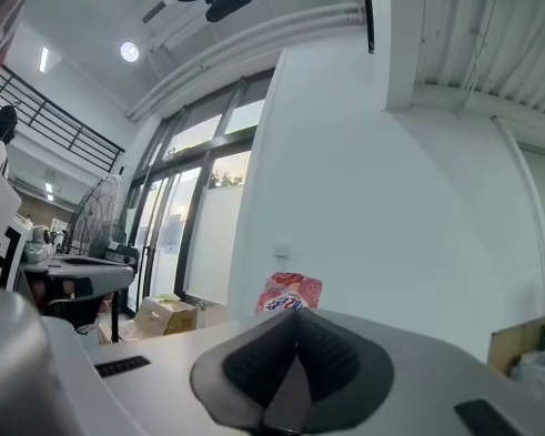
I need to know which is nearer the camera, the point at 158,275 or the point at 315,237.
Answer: The point at 315,237.
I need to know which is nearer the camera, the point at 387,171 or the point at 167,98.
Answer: The point at 387,171.
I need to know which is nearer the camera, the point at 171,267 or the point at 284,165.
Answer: The point at 284,165.
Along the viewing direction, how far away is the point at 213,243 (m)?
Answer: 1.84 metres.
